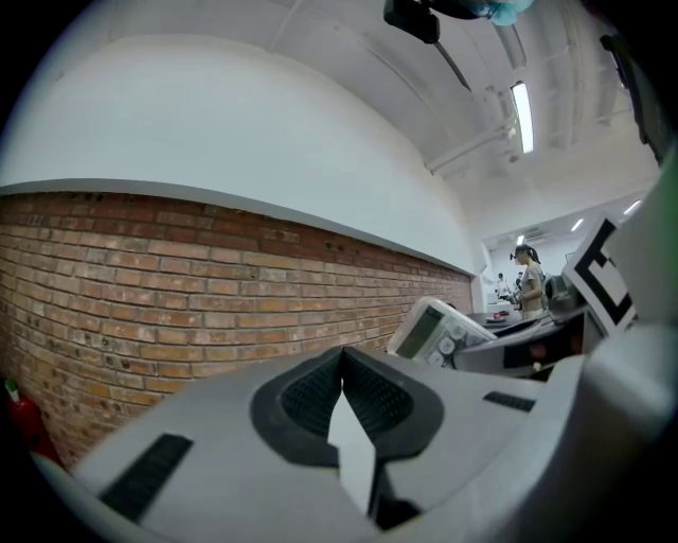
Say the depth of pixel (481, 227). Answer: roughly 246.9 cm
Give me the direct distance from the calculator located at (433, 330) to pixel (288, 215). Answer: roughly 58.8 cm
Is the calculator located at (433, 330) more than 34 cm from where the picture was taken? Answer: nope
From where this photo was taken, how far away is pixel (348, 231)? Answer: roughly 73.9 cm
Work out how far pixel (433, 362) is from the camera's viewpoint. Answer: roughly 15.0 cm
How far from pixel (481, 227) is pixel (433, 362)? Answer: roughly 366.7 cm
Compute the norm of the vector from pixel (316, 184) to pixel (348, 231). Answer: roughly 25.7 cm
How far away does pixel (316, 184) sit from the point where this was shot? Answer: roughly 62.8 cm
